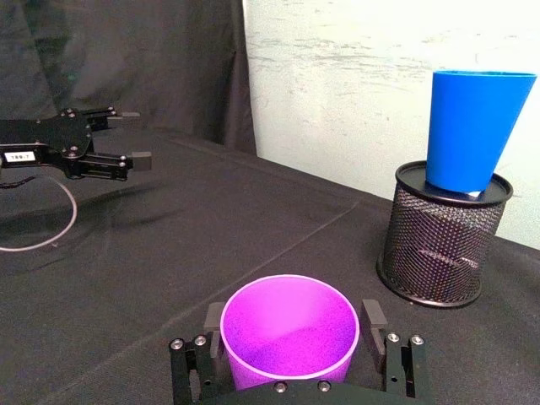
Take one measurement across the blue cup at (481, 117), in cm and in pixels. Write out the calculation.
True size ≈ 8.4 cm
Endpoints: (476, 190), (485, 72)
Size in pixels = √((485 − 476)² + (190 − 72)²) = 118 px
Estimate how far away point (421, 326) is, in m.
0.25
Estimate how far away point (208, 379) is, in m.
0.12
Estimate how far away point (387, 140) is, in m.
0.71
